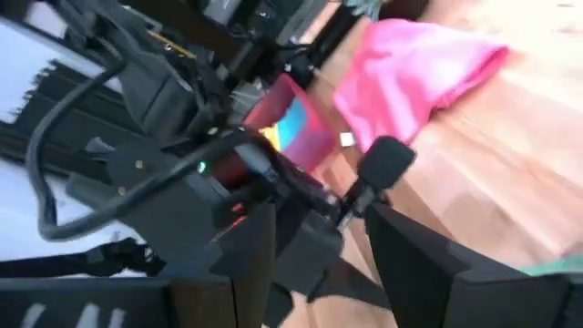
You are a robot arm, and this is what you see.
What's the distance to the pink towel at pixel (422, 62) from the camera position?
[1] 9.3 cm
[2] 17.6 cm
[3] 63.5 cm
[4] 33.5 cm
[4] 33.5 cm

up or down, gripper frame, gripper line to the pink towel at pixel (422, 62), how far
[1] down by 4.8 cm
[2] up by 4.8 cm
[2] up by 4.8 cm

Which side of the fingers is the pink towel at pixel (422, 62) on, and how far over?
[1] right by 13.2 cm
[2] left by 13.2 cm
[1] right by 13.2 cm

